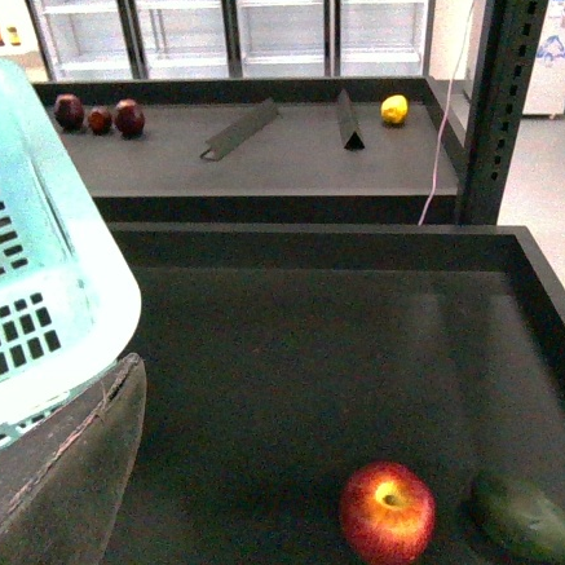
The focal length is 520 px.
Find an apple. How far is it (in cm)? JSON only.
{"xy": [385, 512], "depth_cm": 42.4}
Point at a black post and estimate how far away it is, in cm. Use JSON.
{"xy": [502, 74], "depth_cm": 66.8}
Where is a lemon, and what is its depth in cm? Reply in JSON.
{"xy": [393, 107], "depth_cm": 129.5}
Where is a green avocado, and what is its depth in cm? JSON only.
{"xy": [528, 517], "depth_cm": 43.0}
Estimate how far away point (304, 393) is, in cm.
60.3
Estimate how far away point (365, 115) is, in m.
1.384
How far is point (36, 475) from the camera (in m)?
0.067
